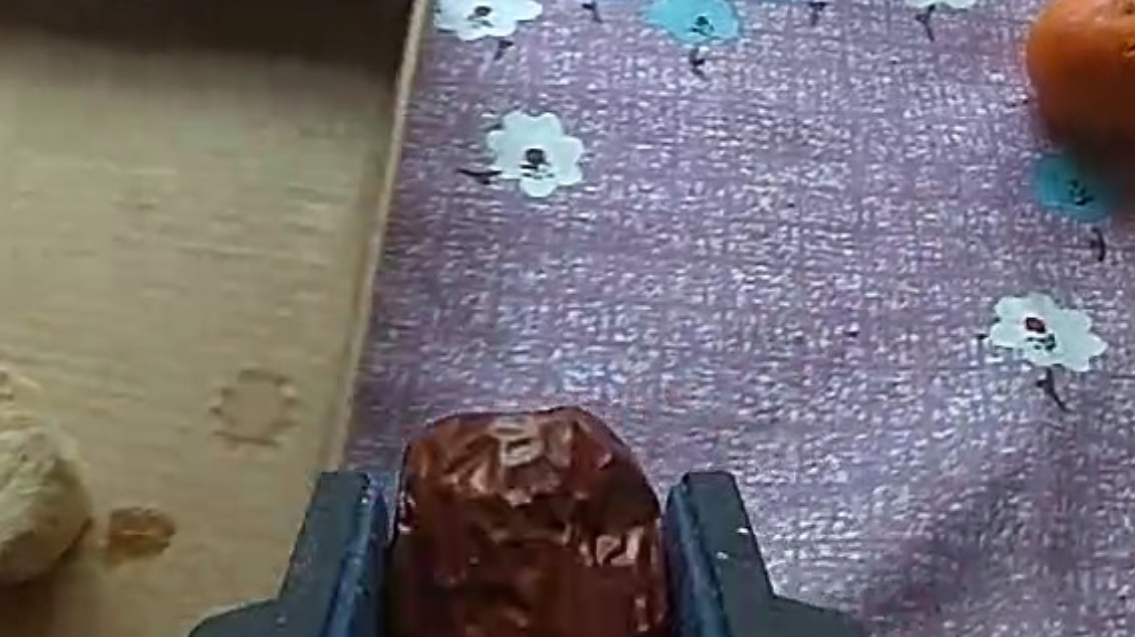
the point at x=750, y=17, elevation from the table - 0.0cm
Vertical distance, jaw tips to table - 4.9cm
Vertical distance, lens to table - 17.1cm
